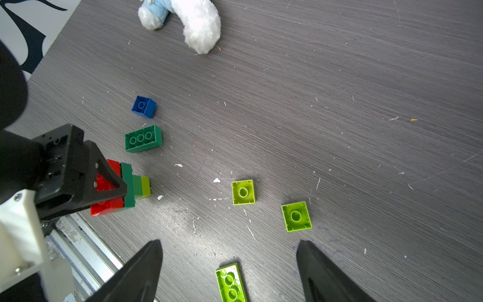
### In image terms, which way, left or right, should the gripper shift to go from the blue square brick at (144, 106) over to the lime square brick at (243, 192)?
right

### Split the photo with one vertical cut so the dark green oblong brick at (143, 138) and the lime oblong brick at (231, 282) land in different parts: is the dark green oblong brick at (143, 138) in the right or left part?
left

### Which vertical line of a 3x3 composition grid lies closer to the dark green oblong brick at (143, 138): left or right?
left

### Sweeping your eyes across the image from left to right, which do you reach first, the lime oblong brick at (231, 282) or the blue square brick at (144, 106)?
the blue square brick

